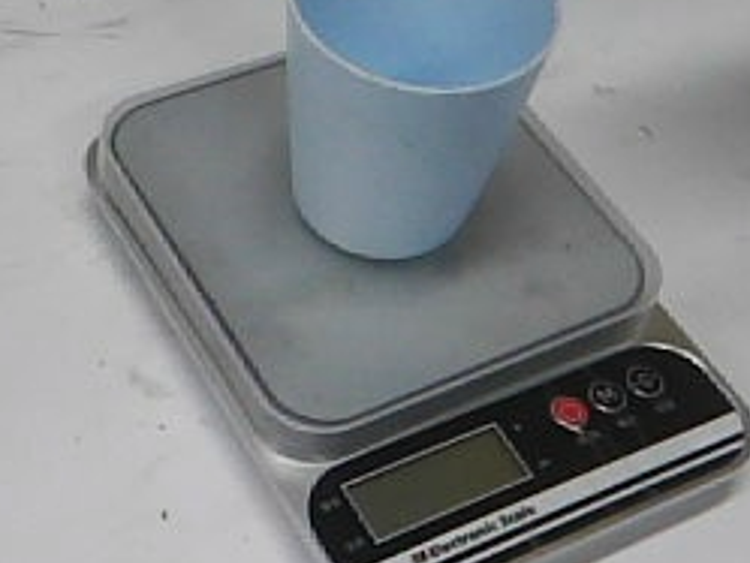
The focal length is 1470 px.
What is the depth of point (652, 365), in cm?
46.1
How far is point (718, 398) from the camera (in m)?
0.46
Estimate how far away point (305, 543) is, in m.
0.41
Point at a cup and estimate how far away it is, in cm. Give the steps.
Position in the image: (423, 16)
Endpoints: (287, 82), (531, 82)
Size in the image = 531 - 287 = 244 px
Real size ≈ 6.8 cm
Distance from the camera = focal length × real size / size in the image = 1470 × 6.8 / 244 = 41.0 cm
